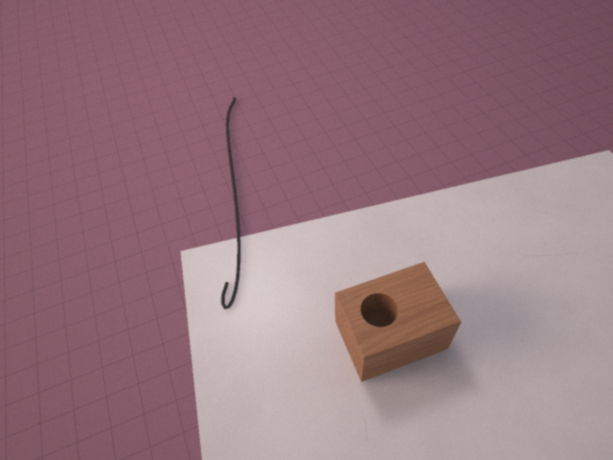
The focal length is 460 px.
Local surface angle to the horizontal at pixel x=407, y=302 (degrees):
0
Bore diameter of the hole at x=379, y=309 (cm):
2.3
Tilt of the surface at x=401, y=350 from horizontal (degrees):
90
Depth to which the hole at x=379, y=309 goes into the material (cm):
2.7
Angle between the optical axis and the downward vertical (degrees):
36
